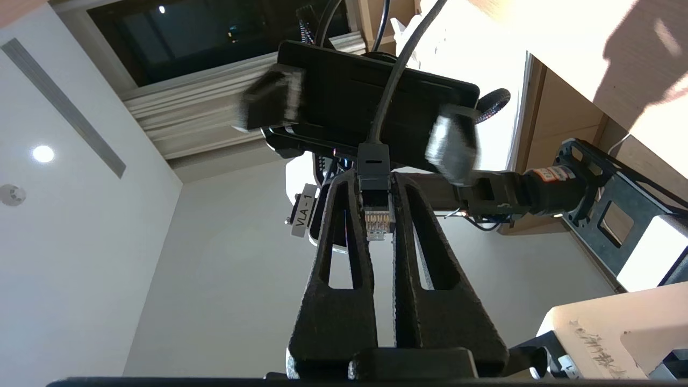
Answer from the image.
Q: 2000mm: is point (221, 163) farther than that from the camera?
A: yes
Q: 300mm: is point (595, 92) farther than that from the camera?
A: yes
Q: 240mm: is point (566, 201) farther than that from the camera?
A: yes
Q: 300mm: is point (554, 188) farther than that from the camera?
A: yes
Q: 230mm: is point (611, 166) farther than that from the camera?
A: yes
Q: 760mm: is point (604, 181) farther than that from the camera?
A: no
